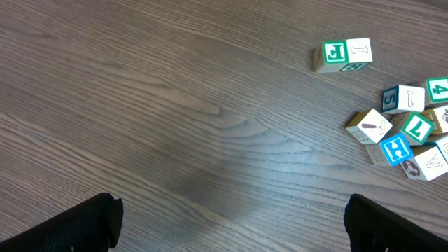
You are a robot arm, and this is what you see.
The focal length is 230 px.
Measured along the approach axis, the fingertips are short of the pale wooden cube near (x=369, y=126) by 6.6 inches.
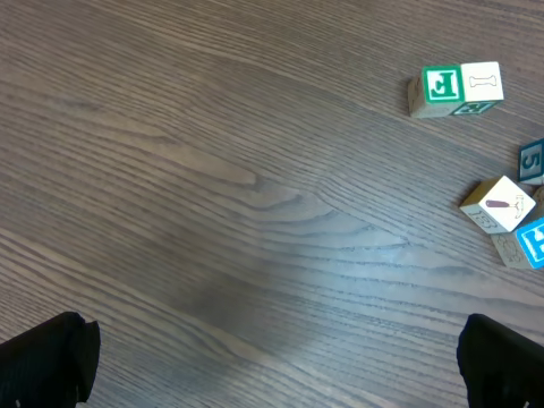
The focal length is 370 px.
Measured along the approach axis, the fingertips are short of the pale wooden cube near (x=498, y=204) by 6.6 inches.
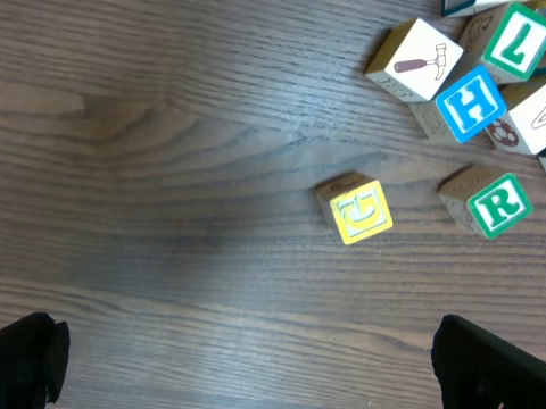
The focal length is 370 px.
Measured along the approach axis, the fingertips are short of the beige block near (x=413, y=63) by 5.2 inches.
